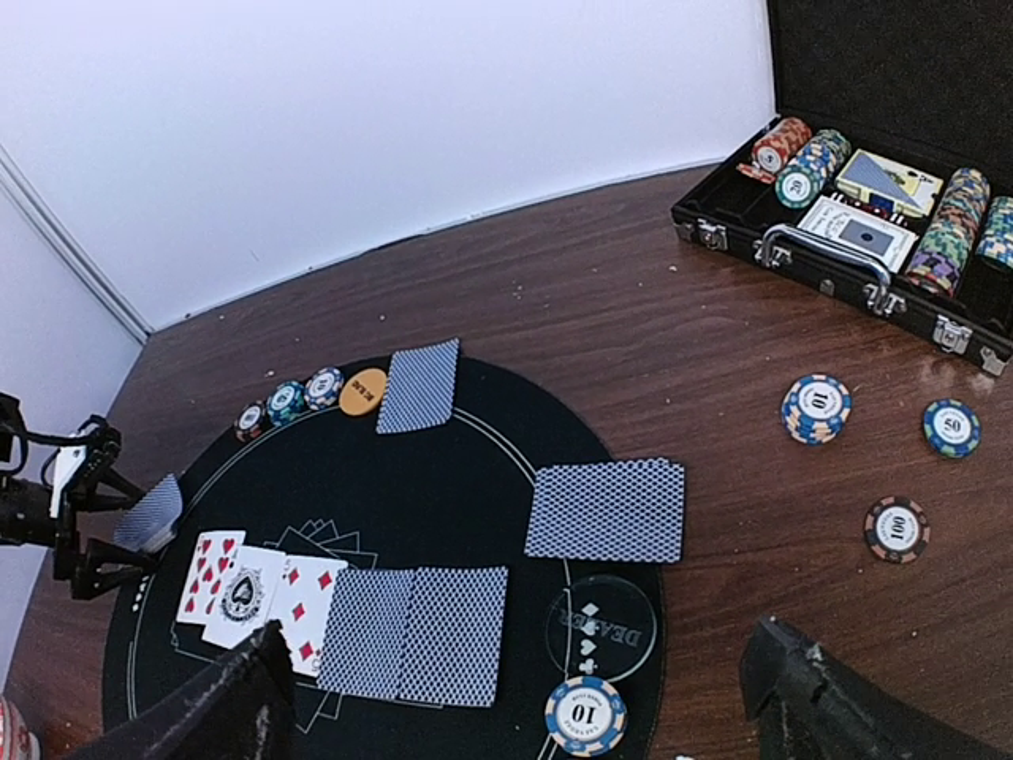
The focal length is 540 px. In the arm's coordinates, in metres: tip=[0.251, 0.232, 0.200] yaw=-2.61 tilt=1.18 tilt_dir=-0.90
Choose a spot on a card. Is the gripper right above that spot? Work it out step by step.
Card: pixel (216, 547)
Spot straight below the gripper: (649, 725)
Error right in the picture ≈ -0.334 m
Error up in the picture ≈ 0.138 m
Picture right, in the arm's axes = (cos(yaw), sin(yaw)) = (cos(-2.61), sin(-2.61)) = (-0.862, -0.507)
Picture up, in the arm's axes = (-sin(yaw), cos(yaw)) = (0.507, -0.862)
Move = error right · picture right + error up · picture up = -0.334 · (-0.862, -0.507) + 0.138 · (0.507, -0.862) = (0.358, 0.050) m
Goal = tip + move = (0.251, 0.232) + (0.358, 0.050) = (0.609, 0.282) m
Distance to move = √(0.358² + 0.050²) = 0.361 m
Lined up (within 0.02 m)? 0.361 ≥ 0.02, so no
